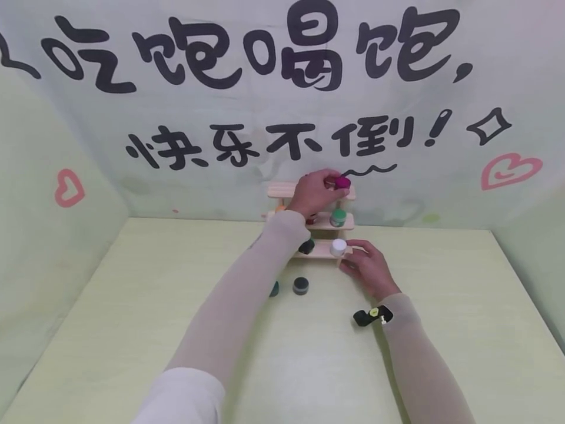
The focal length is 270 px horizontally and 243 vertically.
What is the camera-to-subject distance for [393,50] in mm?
379

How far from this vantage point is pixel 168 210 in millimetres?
748

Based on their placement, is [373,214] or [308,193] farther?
[373,214]

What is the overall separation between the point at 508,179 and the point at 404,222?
0.26m

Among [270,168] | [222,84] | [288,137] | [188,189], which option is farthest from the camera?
[188,189]

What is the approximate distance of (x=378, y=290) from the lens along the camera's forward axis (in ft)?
1.71

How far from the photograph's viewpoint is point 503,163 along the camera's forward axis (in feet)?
1.69

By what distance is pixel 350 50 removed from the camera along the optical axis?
1.281ft

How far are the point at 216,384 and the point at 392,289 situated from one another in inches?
13.99

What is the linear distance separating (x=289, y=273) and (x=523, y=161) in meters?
0.56

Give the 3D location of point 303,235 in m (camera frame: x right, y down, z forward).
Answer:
(0.038, 0.045, 0.476)

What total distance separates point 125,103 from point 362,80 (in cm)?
39.5

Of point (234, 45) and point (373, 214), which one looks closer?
point (234, 45)

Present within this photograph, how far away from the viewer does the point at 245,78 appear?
44.3 cm

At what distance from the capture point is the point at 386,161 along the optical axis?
1.837ft

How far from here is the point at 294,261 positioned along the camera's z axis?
65.3 centimetres

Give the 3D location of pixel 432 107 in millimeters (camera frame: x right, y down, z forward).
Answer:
(260, -201, 451)

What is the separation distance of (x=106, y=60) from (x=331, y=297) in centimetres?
60.2

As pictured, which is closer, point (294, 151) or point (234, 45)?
point (234, 45)

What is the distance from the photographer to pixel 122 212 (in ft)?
2.42

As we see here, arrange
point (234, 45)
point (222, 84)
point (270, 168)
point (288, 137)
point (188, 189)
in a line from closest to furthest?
point (234, 45)
point (222, 84)
point (288, 137)
point (270, 168)
point (188, 189)

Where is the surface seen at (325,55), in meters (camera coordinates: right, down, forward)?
(0.065, -0.258, 0.401)

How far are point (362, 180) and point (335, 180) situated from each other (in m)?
0.07
